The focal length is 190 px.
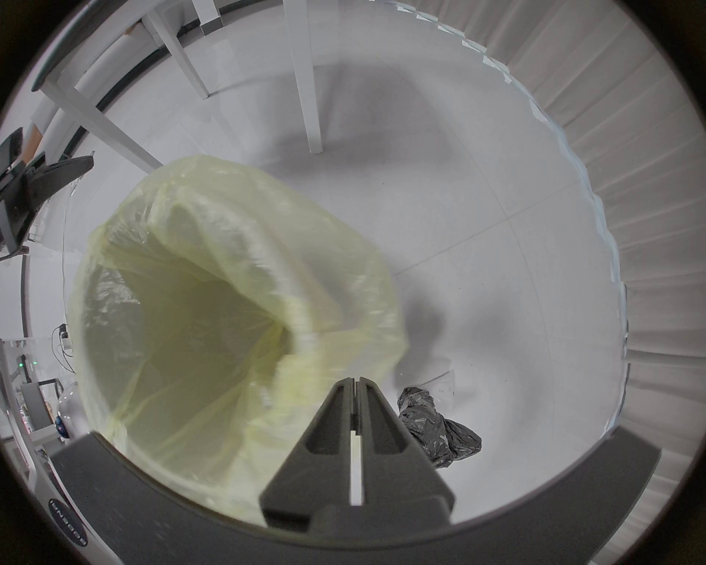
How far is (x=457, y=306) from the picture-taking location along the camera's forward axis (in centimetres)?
33.4

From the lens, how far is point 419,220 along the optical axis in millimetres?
342

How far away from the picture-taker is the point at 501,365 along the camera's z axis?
33.1cm

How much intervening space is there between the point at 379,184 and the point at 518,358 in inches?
19.46

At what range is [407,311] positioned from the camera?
33.0cm

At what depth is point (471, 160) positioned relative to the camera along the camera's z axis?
358mm

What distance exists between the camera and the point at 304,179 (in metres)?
0.338

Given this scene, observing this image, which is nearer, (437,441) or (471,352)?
(437,441)

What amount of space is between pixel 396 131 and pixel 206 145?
46.4 cm

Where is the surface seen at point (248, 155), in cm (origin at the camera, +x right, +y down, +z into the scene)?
(-23.0, -27.9, 33.7)

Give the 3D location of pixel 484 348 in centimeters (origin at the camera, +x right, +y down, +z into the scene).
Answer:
(27.1, 13.4, 33.2)

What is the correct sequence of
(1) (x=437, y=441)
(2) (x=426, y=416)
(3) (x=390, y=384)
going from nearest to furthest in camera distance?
(1) (x=437, y=441), (2) (x=426, y=416), (3) (x=390, y=384)

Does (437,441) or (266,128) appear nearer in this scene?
(437,441)

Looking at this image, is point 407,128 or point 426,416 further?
point 407,128

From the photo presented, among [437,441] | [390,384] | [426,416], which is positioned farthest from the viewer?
[390,384]

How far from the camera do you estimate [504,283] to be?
342mm

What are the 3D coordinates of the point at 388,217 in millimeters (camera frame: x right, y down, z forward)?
(65, -121, 339)

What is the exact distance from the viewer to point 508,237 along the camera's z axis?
349 mm

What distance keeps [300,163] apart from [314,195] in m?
0.083

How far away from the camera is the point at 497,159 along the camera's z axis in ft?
1.196

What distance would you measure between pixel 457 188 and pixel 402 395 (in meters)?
0.431

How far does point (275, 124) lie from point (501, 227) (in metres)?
0.566

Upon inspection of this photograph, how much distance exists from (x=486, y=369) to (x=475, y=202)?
35.7 centimetres
